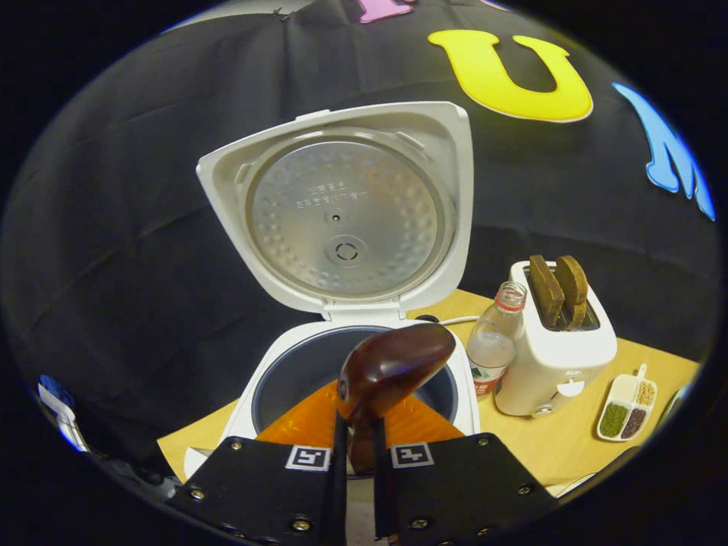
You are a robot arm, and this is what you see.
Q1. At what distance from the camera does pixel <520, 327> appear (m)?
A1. 0.207

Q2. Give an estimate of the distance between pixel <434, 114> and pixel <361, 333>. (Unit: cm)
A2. 23.3

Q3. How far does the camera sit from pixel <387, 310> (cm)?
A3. 24.8

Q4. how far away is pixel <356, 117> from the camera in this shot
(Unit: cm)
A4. 13.1

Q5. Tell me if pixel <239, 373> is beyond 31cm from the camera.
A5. yes

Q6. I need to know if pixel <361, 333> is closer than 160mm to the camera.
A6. no

